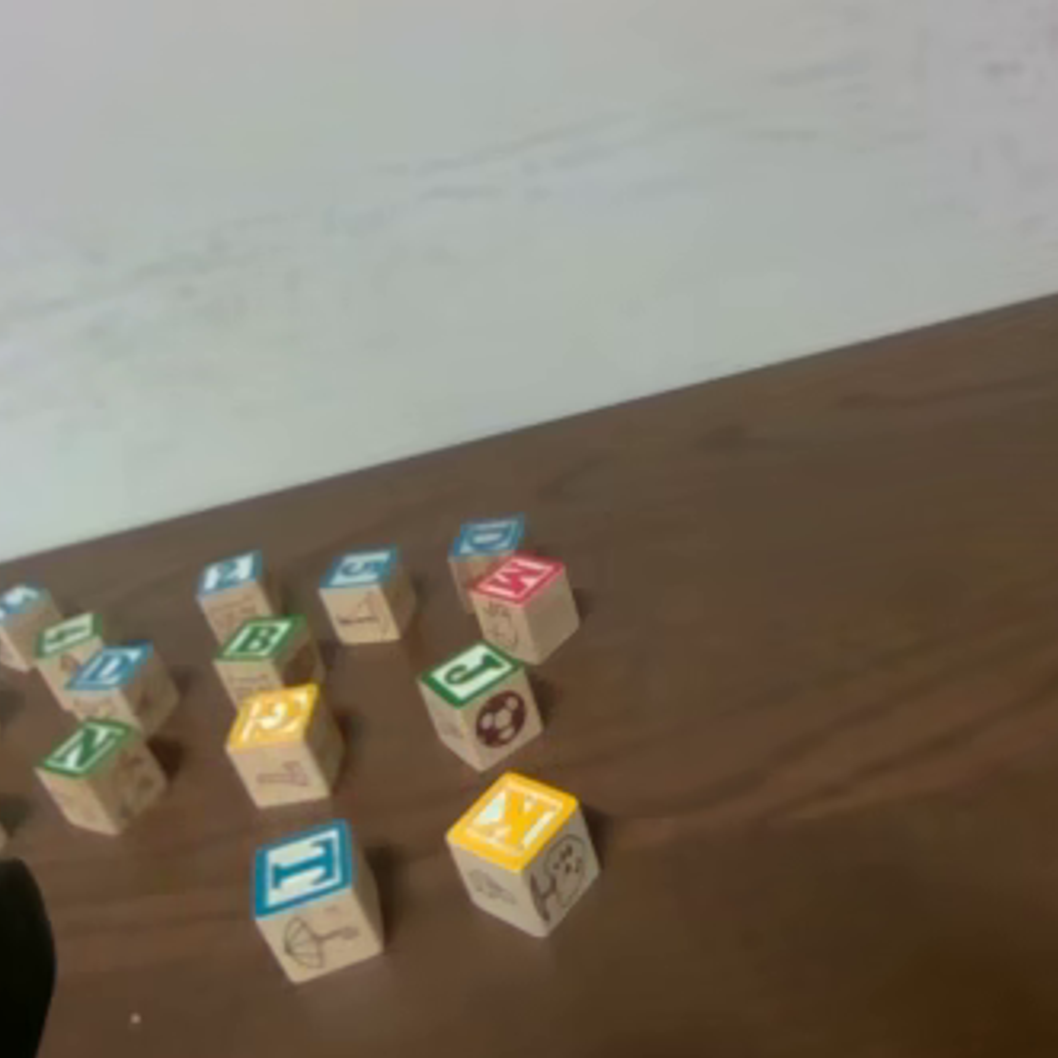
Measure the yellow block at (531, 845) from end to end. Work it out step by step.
Physical size ≈ 4.4 cm
Edges: (477, 906), (574, 799)
Size in the image = √((574 − 477)² + (906 − 799)²) = 144 px
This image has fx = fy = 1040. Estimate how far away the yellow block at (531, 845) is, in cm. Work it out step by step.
Depth = focal length × physical size / size in the image = 1040 × 4.4 / 144 = 31.8 cm
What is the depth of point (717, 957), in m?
0.282
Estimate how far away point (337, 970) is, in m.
0.310
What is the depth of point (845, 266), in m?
0.599
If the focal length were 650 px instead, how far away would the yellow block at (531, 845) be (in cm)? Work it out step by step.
Depth = focal length × physical size / size in the image = 650 × 4.4 / 144 = 19.9 cm
